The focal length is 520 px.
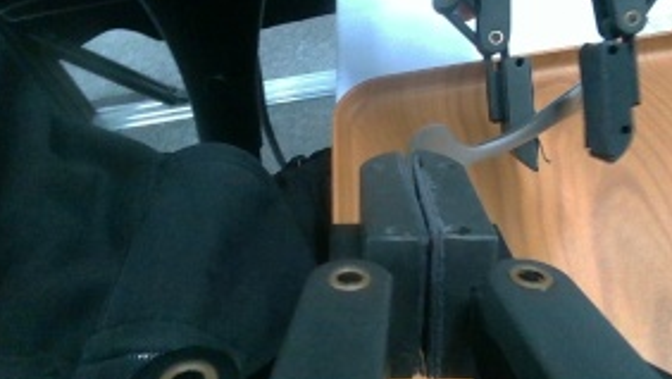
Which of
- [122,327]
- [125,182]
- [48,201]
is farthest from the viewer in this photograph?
[125,182]

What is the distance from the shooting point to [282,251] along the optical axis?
29.2 centimetres

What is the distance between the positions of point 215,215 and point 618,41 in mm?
204

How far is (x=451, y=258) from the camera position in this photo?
0.080 m

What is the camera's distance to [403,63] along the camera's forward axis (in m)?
0.356

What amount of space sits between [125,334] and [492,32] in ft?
0.602

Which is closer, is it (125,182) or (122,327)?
(122,327)

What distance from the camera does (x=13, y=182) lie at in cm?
27.9

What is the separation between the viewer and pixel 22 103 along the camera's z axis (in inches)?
11.89

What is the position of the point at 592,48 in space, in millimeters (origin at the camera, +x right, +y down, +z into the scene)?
(87, -48, 169)

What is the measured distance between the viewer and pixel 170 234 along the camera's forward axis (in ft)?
0.856

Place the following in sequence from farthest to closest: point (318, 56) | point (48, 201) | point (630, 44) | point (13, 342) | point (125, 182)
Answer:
point (318, 56)
point (125, 182)
point (48, 201)
point (13, 342)
point (630, 44)

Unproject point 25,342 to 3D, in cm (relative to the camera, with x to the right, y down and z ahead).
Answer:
(-13.9, 6.8, 24.1)

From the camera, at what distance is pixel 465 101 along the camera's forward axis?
31.6cm

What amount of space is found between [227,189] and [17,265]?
0.350 feet

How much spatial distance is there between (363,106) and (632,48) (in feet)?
0.605

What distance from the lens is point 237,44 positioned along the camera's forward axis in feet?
1.534

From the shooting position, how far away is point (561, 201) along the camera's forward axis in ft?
0.844

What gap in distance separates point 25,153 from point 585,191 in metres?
0.302

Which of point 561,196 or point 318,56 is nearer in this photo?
point 561,196

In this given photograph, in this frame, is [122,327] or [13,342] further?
[13,342]

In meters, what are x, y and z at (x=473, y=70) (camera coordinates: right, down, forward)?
(0.087, -0.076, 0.323)
